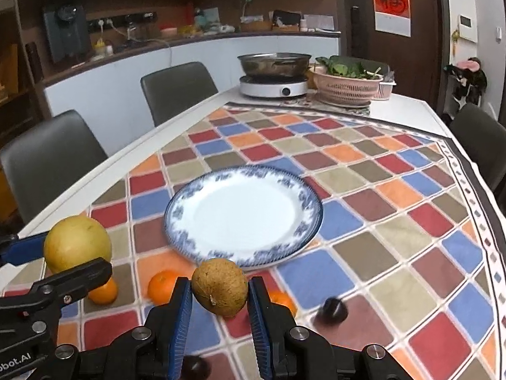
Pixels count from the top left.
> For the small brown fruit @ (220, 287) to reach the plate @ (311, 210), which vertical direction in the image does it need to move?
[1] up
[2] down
1
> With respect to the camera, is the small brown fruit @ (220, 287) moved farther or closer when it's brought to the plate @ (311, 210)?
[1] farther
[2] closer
1
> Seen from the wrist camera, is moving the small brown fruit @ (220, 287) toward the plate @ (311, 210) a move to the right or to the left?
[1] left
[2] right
2
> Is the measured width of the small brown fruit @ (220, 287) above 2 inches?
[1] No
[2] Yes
1
